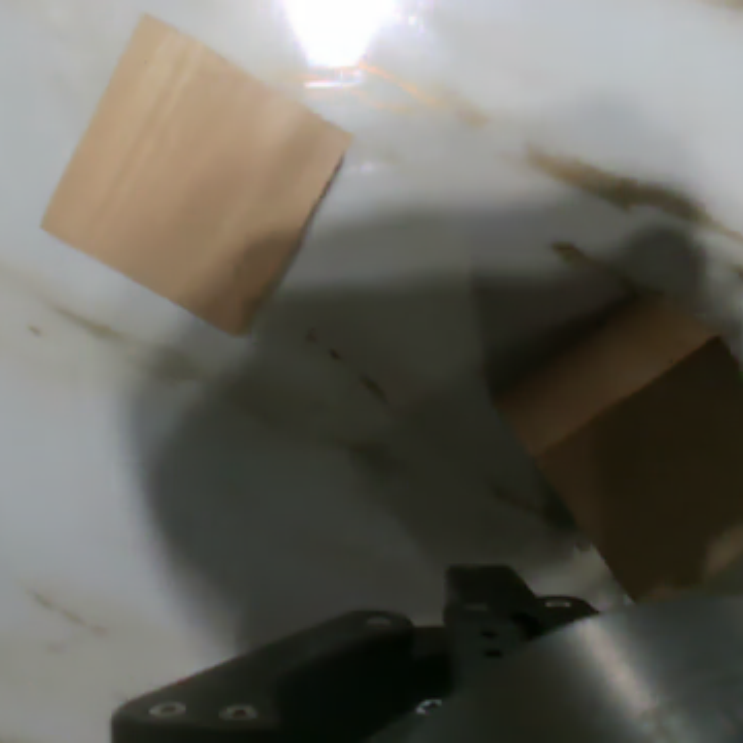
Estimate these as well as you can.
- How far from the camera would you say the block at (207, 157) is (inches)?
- Close to 9.2 in.
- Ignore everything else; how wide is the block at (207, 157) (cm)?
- I'd put it at 6.0 cm.
